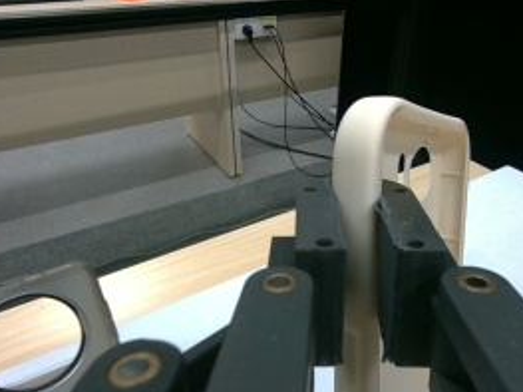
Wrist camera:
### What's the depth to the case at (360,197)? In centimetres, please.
About 9.7 centimetres.

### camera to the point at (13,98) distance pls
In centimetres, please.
About 143.5 centimetres.

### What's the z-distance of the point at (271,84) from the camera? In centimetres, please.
About 176.5 centimetres.

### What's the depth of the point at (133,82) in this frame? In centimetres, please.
About 156.3 centimetres.

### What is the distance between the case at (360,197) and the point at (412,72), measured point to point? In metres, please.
About 1.425 metres.

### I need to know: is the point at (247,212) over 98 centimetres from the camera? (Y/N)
Y.

